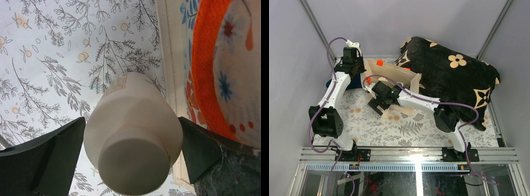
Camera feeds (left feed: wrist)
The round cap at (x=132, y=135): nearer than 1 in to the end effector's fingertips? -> No
